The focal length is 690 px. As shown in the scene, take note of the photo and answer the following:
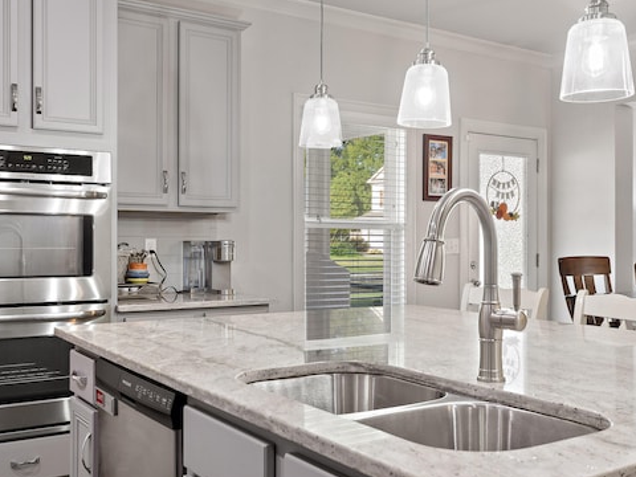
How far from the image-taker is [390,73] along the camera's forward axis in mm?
4790

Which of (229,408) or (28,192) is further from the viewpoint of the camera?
(28,192)

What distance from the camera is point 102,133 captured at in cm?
325

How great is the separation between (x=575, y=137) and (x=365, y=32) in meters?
1.98

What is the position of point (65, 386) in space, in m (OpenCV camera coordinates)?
(-1.16, 0.68, 3.14)

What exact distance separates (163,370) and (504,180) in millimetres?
4393

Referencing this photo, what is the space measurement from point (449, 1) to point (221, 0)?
1.42 metres

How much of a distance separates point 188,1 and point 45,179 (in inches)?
59.8

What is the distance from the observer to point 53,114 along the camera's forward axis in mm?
3133

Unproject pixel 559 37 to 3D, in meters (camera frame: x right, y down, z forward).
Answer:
(1.76, -1.46, 5.10)

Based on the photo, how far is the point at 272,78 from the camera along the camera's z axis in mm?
4281

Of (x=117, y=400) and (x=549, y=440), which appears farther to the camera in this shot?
(x=117, y=400)

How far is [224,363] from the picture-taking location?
157cm

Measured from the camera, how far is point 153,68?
360cm

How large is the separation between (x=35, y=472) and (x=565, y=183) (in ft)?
14.3

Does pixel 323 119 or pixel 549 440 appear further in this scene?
pixel 323 119

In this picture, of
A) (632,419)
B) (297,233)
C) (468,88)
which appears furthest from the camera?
(468,88)

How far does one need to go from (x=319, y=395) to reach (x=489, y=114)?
415 centimetres

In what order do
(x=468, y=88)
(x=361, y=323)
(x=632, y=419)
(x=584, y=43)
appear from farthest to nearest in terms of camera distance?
(x=468, y=88)
(x=361, y=323)
(x=584, y=43)
(x=632, y=419)

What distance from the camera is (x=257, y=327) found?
217 centimetres

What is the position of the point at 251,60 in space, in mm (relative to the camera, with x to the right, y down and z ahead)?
(-406, -1079, 4202)

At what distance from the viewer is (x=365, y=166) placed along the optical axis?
4676mm

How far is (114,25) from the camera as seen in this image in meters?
3.30
